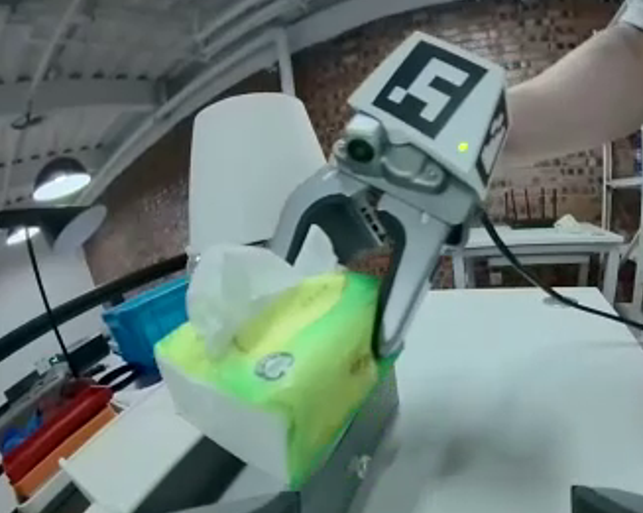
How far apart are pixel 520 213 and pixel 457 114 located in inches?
82.61

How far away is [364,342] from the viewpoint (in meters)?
0.156

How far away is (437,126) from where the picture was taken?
0.520 ft

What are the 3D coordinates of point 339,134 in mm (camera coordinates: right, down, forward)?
(103, -974, 2477)

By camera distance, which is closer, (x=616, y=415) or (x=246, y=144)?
(x=616, y=415)

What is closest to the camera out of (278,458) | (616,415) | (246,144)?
(278,458)

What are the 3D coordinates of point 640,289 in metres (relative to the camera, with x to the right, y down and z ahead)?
(1.564, 0.046, 0.942)

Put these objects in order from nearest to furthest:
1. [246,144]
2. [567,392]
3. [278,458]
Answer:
[278,458]
[567,392]
[246,144]

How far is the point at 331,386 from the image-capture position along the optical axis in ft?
0.424

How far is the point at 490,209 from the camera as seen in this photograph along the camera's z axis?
1.916 meters

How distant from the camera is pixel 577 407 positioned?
183 mm

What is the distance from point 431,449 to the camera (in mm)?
207

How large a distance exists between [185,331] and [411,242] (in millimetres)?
136

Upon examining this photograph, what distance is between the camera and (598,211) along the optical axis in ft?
4.878

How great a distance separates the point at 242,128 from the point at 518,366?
1.424 feet

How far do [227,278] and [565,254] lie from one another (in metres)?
1.551

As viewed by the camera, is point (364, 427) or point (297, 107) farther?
point (297, 107)

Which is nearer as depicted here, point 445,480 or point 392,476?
point 445,480

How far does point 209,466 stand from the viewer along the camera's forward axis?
221mm

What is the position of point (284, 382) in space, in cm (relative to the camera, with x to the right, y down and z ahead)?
(-1.7, 4.8, 11.5)

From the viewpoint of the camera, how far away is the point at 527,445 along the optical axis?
16.9 cm

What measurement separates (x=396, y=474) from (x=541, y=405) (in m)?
0.163

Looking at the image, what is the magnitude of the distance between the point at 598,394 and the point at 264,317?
31.8cm
